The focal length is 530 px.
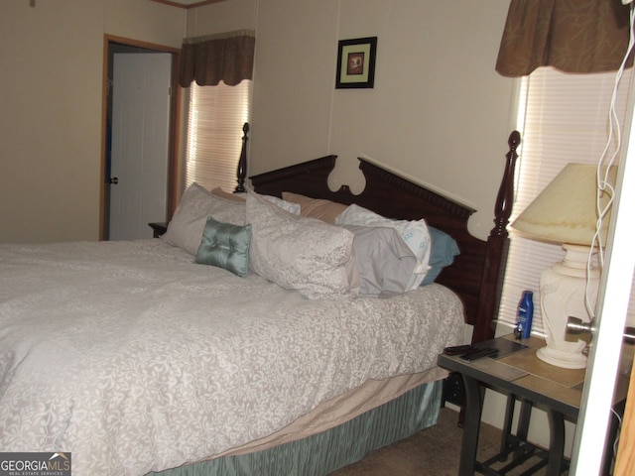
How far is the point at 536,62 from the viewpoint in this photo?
2279 millimetres

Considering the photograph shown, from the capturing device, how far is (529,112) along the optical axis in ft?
7.85

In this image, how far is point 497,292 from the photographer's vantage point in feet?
8.09

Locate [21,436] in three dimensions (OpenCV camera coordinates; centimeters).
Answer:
(-73, 49, 130)

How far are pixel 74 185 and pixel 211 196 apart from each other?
61.6 inches

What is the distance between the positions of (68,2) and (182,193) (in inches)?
63.2

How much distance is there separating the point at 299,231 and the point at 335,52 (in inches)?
56.3

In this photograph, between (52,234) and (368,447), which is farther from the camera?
(52,234)

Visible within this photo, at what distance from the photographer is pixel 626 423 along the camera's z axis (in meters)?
0.72

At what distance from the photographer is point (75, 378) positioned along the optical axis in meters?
1.38

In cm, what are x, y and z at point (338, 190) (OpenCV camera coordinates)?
(12, -28, 311)

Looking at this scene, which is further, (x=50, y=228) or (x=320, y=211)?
(x=50, y=228)

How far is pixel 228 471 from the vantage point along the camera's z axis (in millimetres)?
1803

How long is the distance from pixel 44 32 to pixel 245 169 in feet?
5.52

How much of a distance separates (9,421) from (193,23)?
3.69m

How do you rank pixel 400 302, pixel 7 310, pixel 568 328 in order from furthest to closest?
pixel 400 302 → pixel 7 310 → pixel 568 328

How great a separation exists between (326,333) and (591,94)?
4.82 ft

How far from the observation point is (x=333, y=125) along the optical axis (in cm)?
324

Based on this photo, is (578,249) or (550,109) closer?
(578,249)

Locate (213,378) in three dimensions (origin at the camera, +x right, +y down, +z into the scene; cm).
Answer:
(-31, 42, 160)

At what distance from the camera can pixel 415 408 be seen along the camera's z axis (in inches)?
97.5

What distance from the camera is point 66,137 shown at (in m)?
3.91

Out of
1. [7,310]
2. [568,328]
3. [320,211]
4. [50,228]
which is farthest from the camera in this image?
[50,228]
